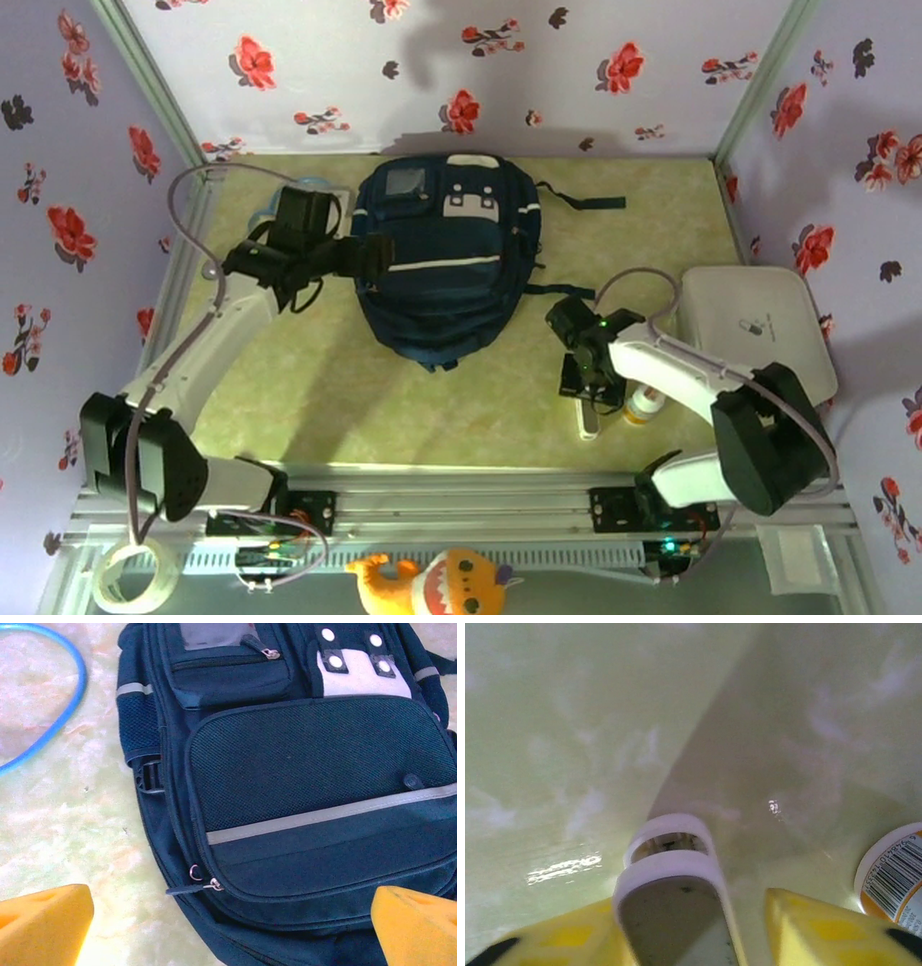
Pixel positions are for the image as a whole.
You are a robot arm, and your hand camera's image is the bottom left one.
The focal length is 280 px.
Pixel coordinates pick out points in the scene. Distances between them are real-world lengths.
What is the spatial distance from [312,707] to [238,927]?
19.4cm

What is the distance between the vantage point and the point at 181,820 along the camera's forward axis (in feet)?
0.757

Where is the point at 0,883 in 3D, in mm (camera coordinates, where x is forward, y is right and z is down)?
(257, -210, 82)

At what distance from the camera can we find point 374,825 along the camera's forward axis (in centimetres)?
22.7

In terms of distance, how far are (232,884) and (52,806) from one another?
20.8 cm

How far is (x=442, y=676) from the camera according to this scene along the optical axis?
0.440 m

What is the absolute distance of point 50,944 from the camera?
0.074m

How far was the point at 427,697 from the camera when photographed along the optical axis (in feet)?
1.096

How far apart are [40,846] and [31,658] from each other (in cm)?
22.4

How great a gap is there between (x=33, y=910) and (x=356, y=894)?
229 millimetres

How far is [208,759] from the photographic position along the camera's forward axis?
222mm

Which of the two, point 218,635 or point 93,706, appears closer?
point 218,635

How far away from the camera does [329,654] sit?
0.899 feet

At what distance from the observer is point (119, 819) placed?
0.956ft

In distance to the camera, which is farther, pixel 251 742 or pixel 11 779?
pixel 11 779

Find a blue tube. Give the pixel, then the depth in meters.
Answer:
[81,677], 0.327 meters

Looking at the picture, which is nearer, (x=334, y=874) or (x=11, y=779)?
(x=334, y=874)

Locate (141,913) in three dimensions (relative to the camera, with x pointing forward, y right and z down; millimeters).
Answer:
(269, -85, 115)
